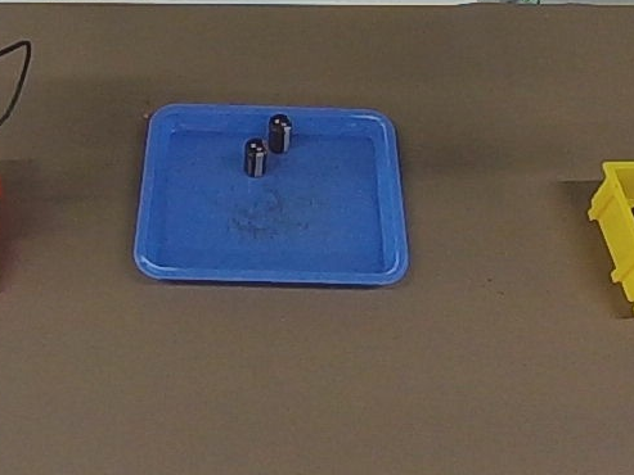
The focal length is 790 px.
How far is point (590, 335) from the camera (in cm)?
92.6
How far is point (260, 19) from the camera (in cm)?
122.4
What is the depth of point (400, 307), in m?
0.949
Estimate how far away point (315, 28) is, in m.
1.214
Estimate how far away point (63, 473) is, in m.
0.835
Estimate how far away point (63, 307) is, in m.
0.942
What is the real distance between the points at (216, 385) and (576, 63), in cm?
72.0
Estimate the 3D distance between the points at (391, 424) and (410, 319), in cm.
13.0
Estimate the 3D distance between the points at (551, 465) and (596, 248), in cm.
28.6
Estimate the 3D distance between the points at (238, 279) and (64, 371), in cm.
22.7
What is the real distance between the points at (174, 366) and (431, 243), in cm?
35.7
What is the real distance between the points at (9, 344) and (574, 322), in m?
0.664
